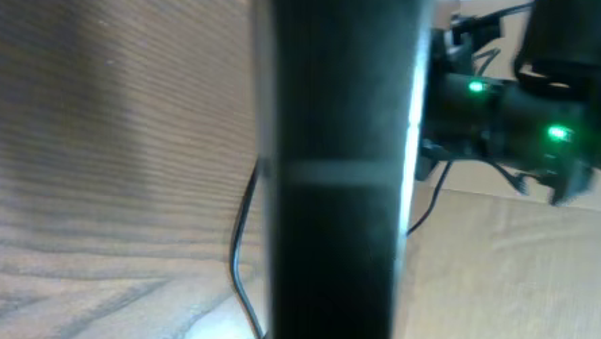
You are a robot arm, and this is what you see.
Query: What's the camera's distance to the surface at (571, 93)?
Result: 9.4 in.
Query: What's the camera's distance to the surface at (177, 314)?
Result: 11.0 in.
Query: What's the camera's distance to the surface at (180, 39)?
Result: 9.9 in.
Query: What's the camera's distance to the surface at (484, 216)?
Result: 33.8 in.
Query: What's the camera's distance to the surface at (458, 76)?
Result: 11.2 in.
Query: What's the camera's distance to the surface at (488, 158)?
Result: 10.8 in.
